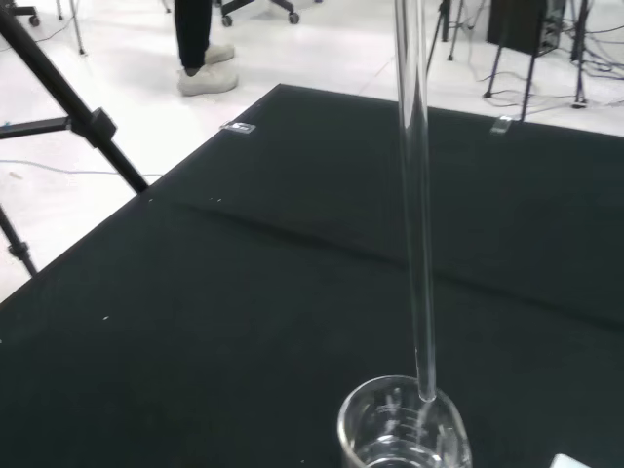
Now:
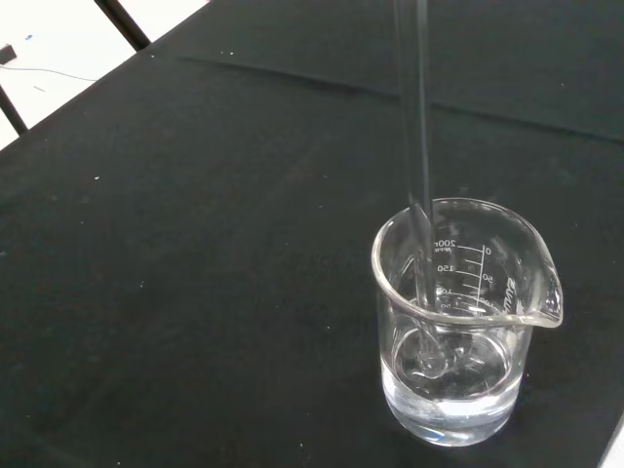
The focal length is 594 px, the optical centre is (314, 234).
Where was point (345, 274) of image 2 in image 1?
[316, 413]
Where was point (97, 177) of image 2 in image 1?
[105, 319]
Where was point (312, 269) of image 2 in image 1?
[289, 408]
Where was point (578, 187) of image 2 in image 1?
[500, 337]
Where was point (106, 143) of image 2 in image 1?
[113, 286]
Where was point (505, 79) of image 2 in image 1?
[444, 235]
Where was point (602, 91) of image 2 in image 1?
[520, 249]
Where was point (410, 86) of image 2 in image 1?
[369, 238]
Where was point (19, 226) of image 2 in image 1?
[40, 365]
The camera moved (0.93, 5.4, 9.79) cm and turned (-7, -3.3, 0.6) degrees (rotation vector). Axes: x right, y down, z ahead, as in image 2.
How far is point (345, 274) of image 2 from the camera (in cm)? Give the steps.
In image 1: (316, 413)
Lens distortion: small
Corrected for the turn = (316, 413) rotated by (7, 3.3, -0.6) degrees = (351, 336)
Shift in y = 336 - 274 = 62 px
Pixels from centre = 336 - 234 = 102 px
Depth = (focal length * move down - pixels from centre * move ahead) / shift = (594 * 5.4 - 102 * 9.79) / 62 = (3207.6 - 998.58) / 62 = 2209.02 / 62 = 35.6 cm
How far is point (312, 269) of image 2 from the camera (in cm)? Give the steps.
In image 1: (289, 408)
Lens distortion: small
Corrected for the turn = (289, 408) rotated by (7, 3.3, -0.6) degrees = (325, 332)
Shift in y = 332 - 269 = 63 px
Pixels from centre = 332 - 234 = 98 px
Depth = (focal length * move down - pixels from centre * move ahead) / shift = (594 * 5.4 - 98 * 9.79) / 63 = (3207.6 - 959.42) / 63 = 2248.18 / 63 = 35.7 cm
